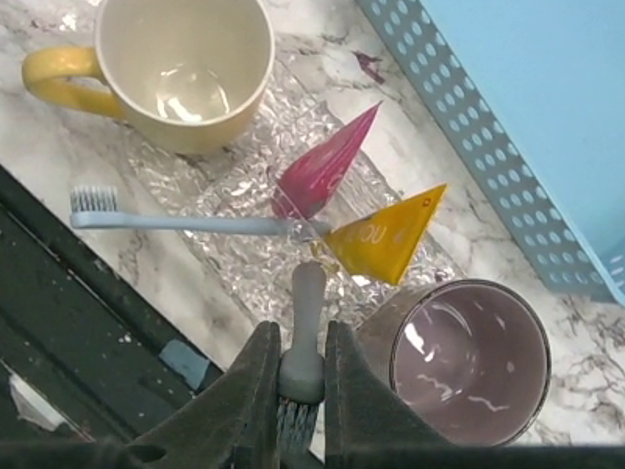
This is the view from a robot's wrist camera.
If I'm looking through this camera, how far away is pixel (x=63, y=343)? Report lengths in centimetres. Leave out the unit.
36.1

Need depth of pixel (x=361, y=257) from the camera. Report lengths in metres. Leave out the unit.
0.287

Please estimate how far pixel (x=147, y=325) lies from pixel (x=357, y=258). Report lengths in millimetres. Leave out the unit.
154

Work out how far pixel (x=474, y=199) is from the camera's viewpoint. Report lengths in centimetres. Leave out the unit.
41.4

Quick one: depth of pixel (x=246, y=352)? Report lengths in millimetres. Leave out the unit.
123

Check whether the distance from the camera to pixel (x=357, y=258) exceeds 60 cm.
no

